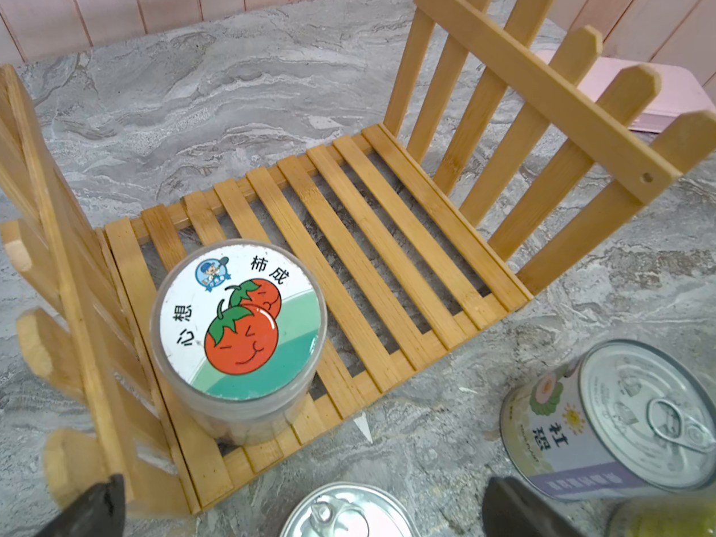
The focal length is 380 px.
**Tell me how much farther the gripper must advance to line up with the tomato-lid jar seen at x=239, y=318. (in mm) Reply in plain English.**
Ignoring sideways offset, the tomato-lid jar seen at x=239, y=318 is ahead of the fingertips along the tool axis by 88 mm.

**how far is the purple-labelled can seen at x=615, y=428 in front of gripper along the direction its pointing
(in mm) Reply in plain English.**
Along the tool axis, the purple-labelled can seen at x=615, y=428 sits beyond the tool tip by 80 mm.

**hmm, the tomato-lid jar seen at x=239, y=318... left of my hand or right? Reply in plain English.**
Relative to my fingers, the tomato-lid jar seen at x=239, y=318 is on my left.

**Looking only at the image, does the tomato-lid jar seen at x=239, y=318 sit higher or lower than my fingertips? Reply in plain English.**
In the image, the tomato-lid jar seen at x=239, y=318 appears higher than the fingertips.

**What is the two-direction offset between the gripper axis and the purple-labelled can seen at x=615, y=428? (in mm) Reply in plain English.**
To line the gripper up with the purple-labelled can seen at x=615, y=428 in its own frame, it should move 161 mm to the right and 67 mm down.

